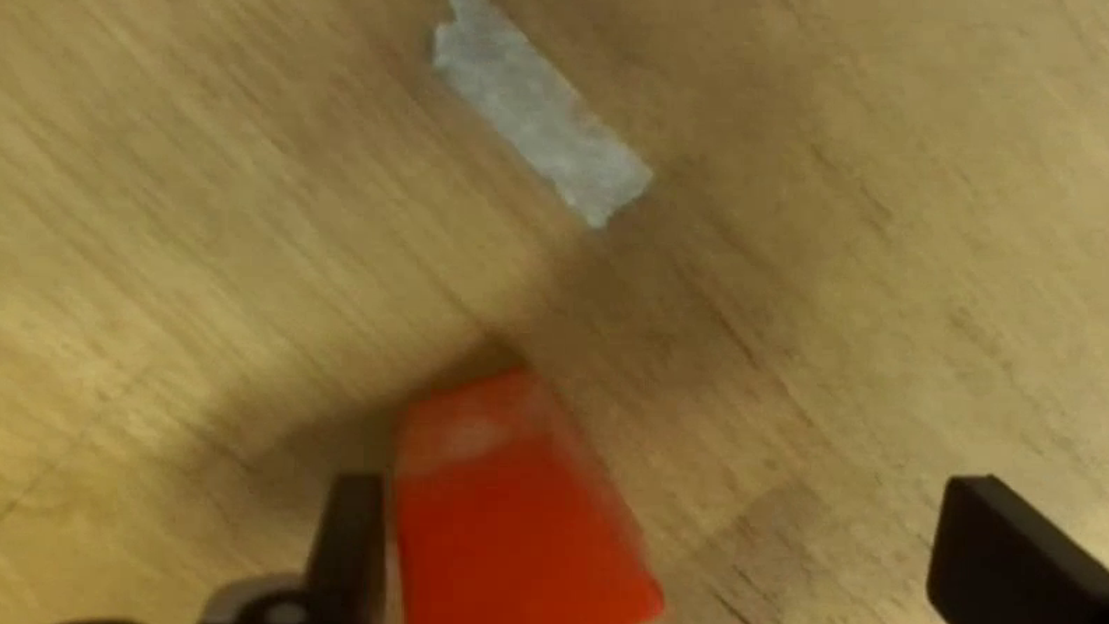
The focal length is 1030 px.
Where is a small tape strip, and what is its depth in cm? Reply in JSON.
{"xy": [543, 107], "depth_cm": 16.4}
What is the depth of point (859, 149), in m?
0.167
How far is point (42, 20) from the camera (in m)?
0.159
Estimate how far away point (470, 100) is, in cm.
16.4
